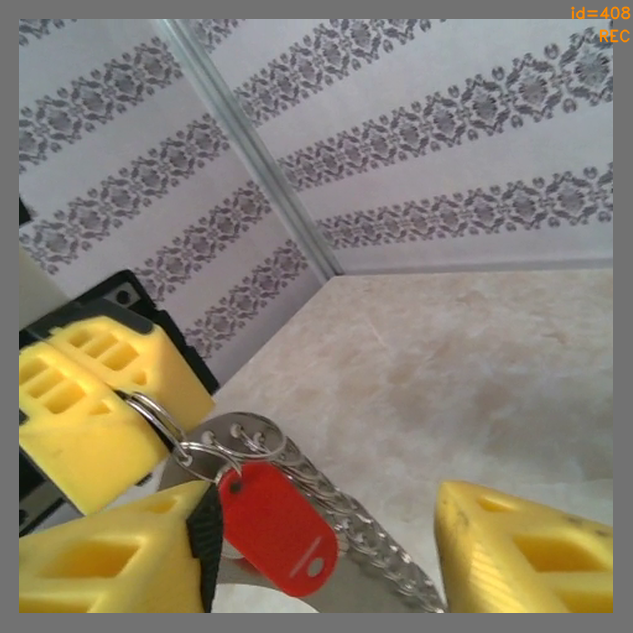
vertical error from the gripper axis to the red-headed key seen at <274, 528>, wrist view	Down 4 centimetres.
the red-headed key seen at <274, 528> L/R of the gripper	Left.
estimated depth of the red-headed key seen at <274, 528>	14 centimetres.
